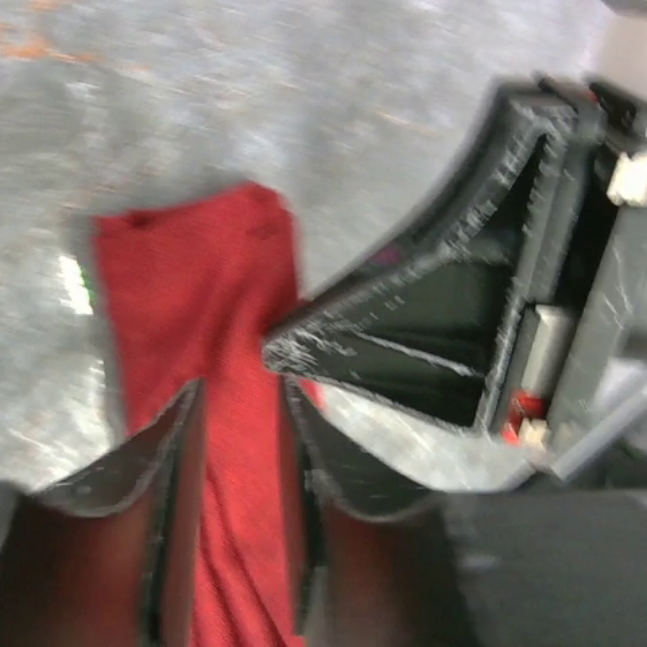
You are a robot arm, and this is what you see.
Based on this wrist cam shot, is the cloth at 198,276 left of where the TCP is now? yes
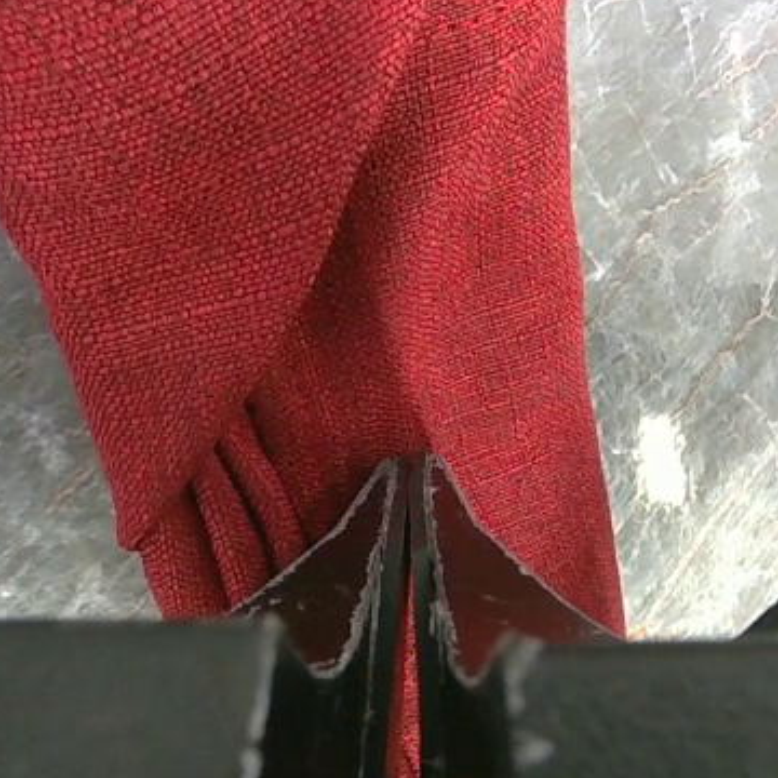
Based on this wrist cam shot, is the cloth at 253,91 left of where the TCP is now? yes
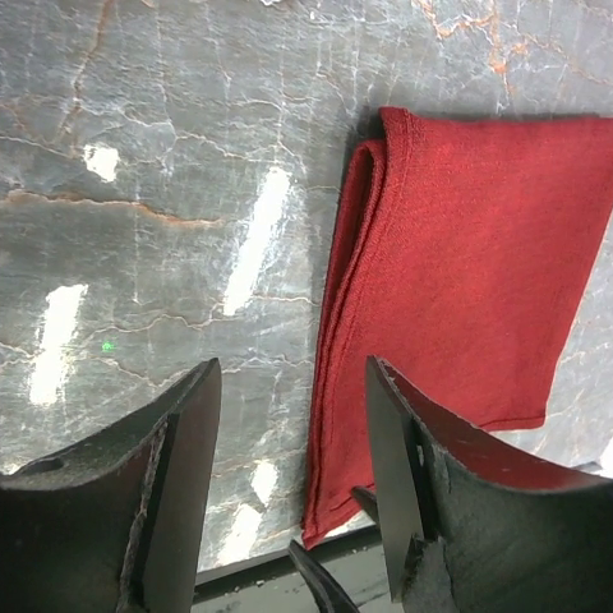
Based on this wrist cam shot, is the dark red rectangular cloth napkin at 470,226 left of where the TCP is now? no
